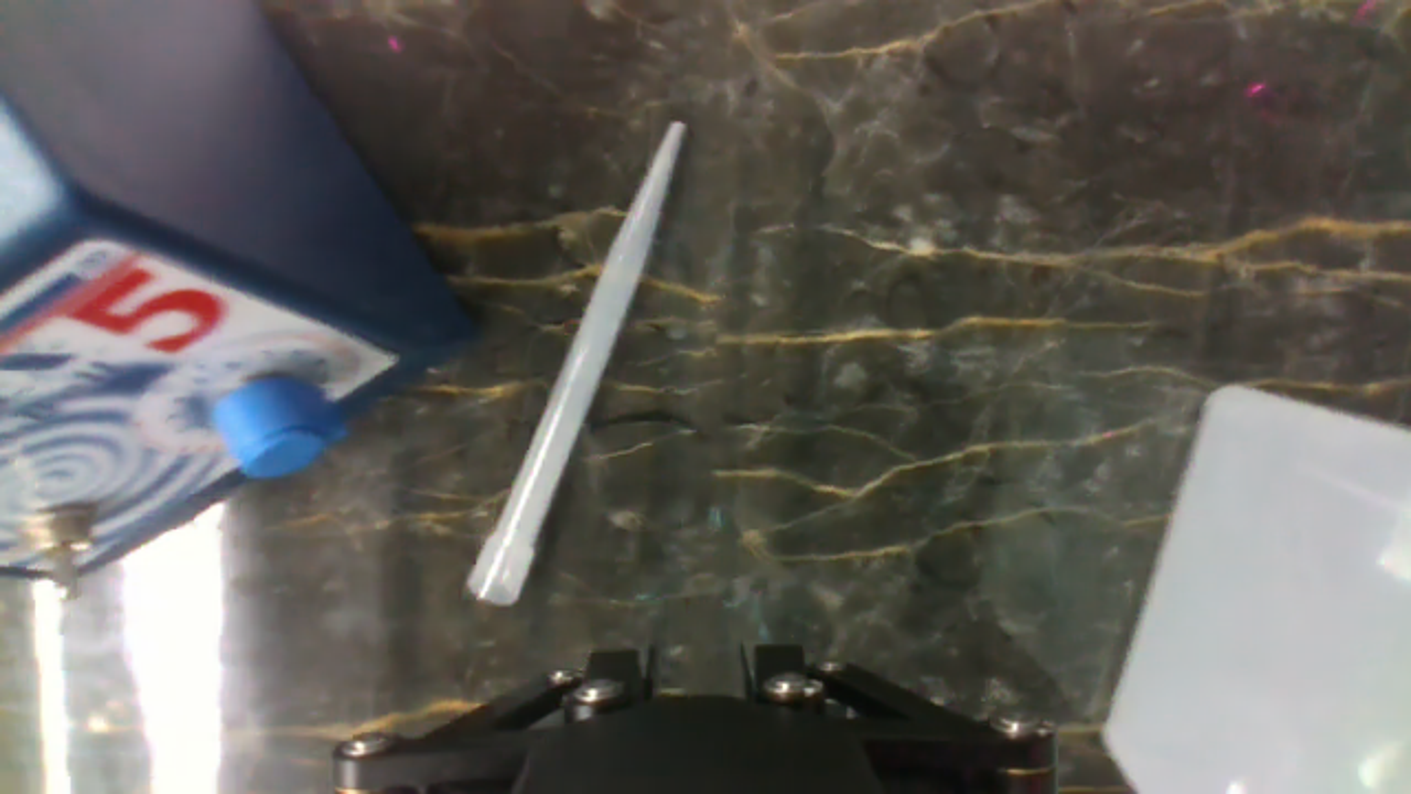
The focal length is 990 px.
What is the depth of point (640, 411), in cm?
29.8
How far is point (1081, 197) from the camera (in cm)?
28.6
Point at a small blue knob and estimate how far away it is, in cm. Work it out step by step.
Location: (276, 417)
Opposite edges: (256, 380), (303, 465)
Size in the image = √((303 − 256)² + (465 − 380)²) = 97 px
Physical size ≈ 2.2 cm
Depth = focal length × physical size / size in the image = 990 × 2.2 / 97 = 22.5 cm
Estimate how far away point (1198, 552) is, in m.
0.282
